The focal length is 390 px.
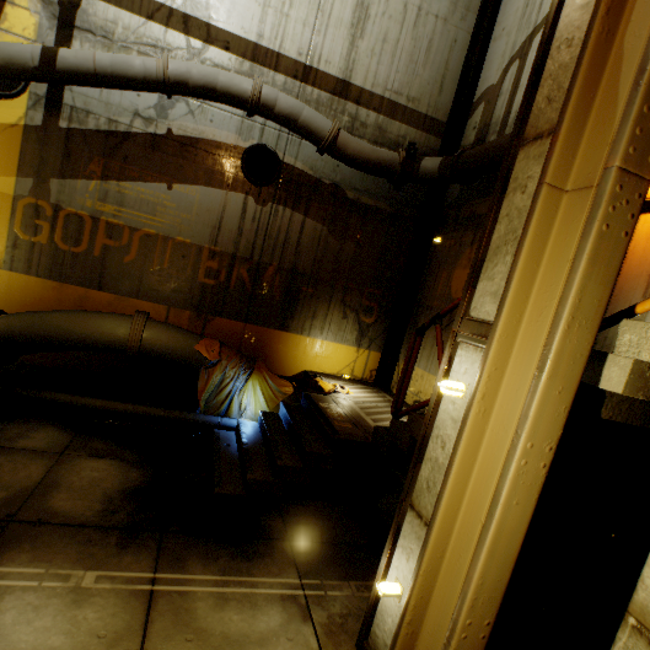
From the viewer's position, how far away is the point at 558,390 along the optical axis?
7.16ft

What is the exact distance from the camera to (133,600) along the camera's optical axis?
331 centimetres

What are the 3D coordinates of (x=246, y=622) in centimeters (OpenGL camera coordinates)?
(-72, -270, -341)

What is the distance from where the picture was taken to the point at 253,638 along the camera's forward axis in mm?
3275

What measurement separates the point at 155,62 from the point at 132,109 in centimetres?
138

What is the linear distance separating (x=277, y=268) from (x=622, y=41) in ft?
22.5

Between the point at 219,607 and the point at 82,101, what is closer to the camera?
the point at 219,607

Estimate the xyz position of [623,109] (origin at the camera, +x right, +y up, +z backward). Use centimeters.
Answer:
(149, 107, -210)

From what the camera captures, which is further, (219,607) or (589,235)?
(219,607)

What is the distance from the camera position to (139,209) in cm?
773

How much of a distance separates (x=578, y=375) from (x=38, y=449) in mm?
6261

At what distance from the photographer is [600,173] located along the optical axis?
7.64 feet

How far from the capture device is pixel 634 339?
8.51ft

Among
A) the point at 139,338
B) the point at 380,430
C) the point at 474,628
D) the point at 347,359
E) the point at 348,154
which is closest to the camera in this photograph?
the point at 474,628

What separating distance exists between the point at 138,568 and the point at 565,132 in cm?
494

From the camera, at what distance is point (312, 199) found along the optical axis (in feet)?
28.5

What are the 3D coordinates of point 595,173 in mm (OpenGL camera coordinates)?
(1535, 853, -2361)

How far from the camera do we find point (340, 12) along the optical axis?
8.29 metres

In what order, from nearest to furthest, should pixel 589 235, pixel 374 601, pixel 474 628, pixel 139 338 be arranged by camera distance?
pixel 589 235
pixel 474 628
pixel 374 601
pixel 139 338

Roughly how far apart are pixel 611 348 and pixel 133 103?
8.70 meters

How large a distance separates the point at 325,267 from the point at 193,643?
715cm

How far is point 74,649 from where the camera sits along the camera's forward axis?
2.76m

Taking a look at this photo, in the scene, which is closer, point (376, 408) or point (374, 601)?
point (374, 601)
